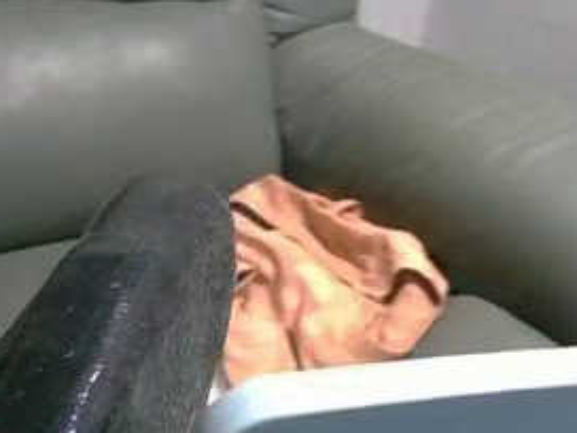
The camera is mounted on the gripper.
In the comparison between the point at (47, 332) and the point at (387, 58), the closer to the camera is the point at (47, 332).
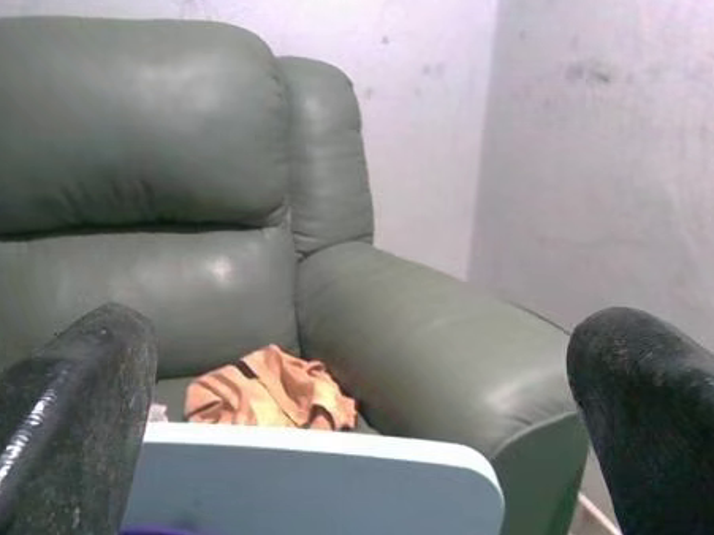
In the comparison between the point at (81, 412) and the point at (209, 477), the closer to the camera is the point at (81, 412).
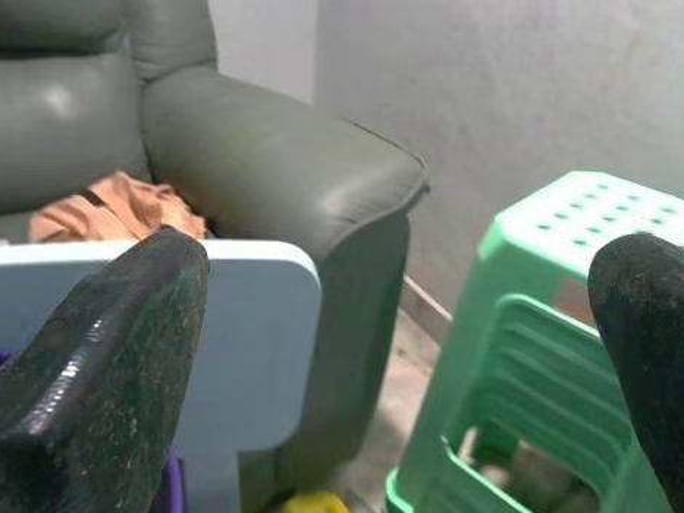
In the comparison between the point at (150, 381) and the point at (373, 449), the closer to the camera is the point at (150, 381).
